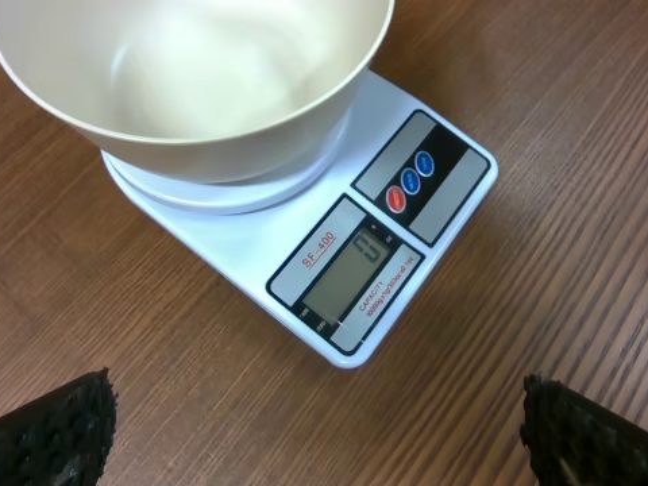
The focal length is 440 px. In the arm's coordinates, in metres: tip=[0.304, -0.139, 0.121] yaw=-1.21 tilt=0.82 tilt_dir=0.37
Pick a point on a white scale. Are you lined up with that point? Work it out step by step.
White scale: at (328, 234)
Where the gripper would land if lowered straight down: (325, 407)
Gap right in the image ≈ 0.000 m
Gap up in the image ≈ 0.085 m
Image right, in the arm's axes = (cos(yaw), sin(yaw)) = (cos(-1.21), sin(-1.21)) = (0.353, -0.936)
Image up, in the arm's axes = (-sin(yaw), cos(yaw)) = (0.936, 0.353)
Move = gap right × image right + gap up × image up = 0.000 × (0.353, -0.936) + 0.085 × (0.936, 0.353) = (0.080, 0.030) m
Goal = tip + move = (0.304, -0.139) + (0.080, 0.030) = (0.384, -0.109) m
Length of the move = √(0.080² + 0.030²) = 0.085 m
Lined up (within 0.02 m)? 0.085 ≥ 0.02, so no
